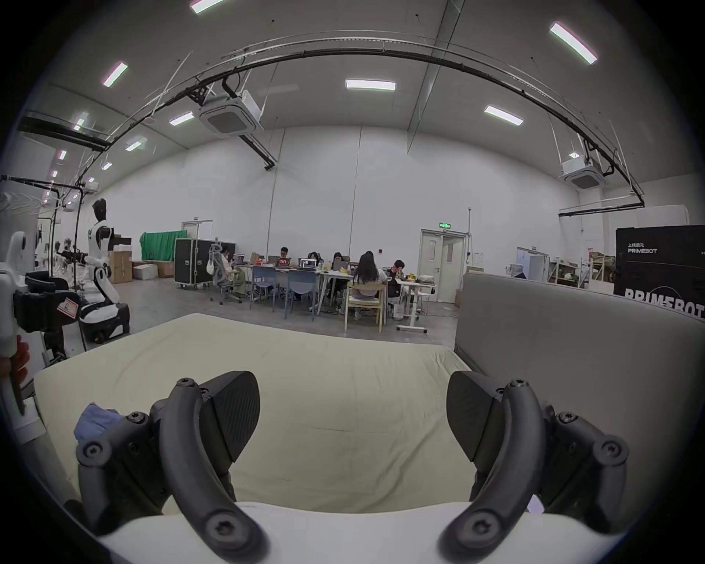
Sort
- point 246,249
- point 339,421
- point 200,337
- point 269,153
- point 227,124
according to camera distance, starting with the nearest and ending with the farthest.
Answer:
point 339,421
point 200,337
point 227,124
point 269,153
point 246,249

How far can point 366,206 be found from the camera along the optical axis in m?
5.910

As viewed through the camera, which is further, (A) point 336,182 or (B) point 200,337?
(A) point 336,182

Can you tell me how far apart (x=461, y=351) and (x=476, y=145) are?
769.7cm

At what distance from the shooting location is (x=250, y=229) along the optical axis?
6.144 m

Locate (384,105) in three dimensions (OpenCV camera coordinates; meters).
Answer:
(0.917, -4.984, 4.472)

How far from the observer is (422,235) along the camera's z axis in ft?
19.792

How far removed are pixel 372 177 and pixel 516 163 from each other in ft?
18.655

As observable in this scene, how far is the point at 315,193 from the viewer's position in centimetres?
593.3

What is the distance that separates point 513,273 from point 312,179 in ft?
20.026

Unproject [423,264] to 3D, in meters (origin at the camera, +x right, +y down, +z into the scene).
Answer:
(2.155, -0.555, 6.130)

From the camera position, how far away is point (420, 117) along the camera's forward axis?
384.3 centimetres

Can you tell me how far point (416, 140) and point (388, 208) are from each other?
8.700 ft

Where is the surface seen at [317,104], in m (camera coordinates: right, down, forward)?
(-0.998, -5.113, 4.550)

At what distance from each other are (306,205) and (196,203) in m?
4.551

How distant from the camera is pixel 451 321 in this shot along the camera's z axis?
400.4 centimetres

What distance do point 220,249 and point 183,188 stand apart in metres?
5.986

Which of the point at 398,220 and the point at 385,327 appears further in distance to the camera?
the point at 398,220

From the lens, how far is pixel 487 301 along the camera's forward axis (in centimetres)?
91.5

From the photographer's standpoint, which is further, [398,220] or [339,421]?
[398,220]

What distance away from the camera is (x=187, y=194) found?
610.9cm

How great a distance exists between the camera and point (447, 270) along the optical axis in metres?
6.122

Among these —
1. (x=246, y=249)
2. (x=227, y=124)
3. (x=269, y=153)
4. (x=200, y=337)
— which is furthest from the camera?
(x=246, y=249)
